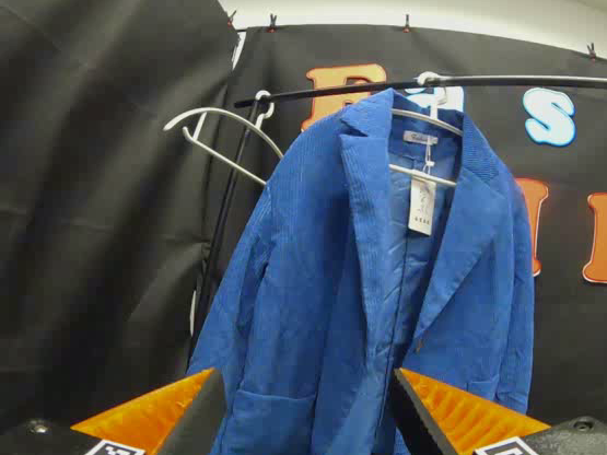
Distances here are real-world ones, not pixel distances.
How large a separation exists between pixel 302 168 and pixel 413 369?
1.155 feet

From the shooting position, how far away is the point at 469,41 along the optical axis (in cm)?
100.8

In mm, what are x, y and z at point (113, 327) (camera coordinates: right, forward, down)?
(-498, 790, 306)

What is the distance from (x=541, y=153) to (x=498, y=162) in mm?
587

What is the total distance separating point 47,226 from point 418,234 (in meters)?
0.71

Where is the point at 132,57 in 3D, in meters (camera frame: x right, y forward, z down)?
(-0.457, 0.741, -0.498)

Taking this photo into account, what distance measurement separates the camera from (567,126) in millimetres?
835

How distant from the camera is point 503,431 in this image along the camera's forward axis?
0.269 ft

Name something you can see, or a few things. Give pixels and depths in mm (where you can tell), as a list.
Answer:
- hanger (431, 119)
- rail (491, 81): 428 mm

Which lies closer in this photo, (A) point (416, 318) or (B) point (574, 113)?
(A) point (416, 318)

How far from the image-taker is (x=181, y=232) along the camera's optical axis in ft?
3.40

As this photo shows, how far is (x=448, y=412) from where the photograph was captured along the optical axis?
103mm

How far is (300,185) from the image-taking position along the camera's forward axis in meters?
0.39

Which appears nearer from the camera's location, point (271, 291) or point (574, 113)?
point (271, 291)

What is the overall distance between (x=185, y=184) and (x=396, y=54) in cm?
89.2

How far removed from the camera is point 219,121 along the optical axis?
1.16 meters

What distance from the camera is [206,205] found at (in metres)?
1.12

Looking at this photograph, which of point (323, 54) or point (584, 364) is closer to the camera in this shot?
point (584, 364)
